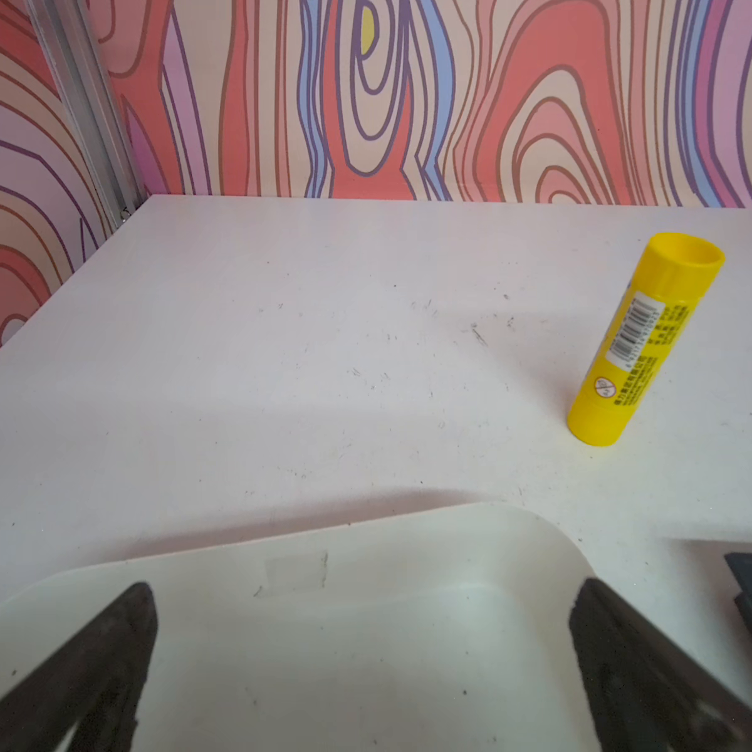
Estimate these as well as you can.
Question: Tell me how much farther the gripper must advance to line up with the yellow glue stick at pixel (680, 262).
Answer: Something like 0.089 m.

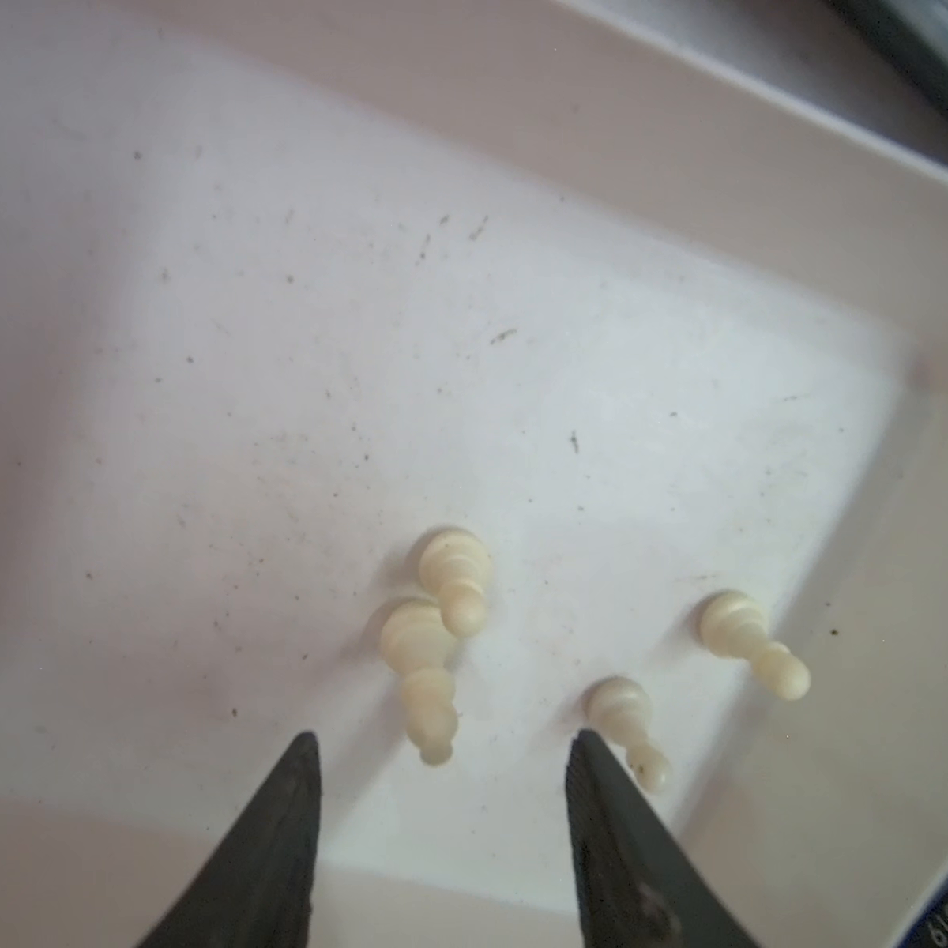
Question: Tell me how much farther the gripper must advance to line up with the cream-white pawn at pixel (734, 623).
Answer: Something like 0.034 m.

